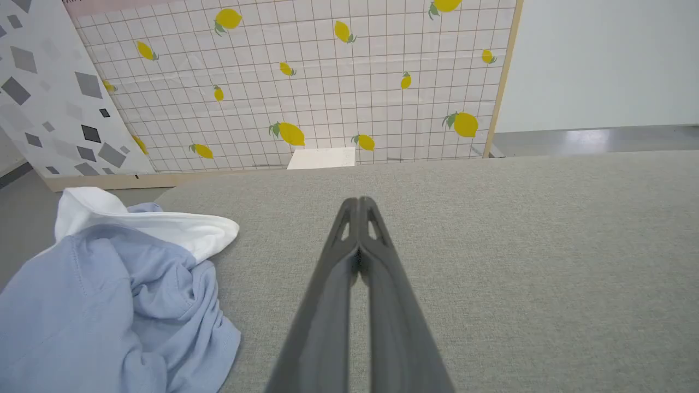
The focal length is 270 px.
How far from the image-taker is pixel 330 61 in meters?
0.793

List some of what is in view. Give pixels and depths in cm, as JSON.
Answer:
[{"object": "garment", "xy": [108, 295], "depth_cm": 20.6}]

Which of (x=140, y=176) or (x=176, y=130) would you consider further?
(x=140, y=176)

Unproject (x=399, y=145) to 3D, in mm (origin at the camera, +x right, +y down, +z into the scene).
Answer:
(181, -150, 950)

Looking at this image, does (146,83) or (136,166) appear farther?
(136,166)

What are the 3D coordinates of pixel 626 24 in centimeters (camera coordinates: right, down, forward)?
(95.5, -56.2, 85.4)

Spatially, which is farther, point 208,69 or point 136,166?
point 136,166

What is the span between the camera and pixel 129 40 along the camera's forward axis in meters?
0.761

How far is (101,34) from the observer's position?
752 millimetres

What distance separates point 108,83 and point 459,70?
3.668ft

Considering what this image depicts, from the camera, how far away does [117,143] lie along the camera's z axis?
97.4 centimetres

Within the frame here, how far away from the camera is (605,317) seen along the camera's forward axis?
0.198 m

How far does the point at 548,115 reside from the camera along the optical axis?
105.8 cm

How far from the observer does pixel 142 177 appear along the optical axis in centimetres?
107.3

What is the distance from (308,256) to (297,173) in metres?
0.192

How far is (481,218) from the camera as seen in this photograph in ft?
0.981

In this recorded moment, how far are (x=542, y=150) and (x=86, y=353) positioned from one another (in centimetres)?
145.1

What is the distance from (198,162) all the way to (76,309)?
3.007ft
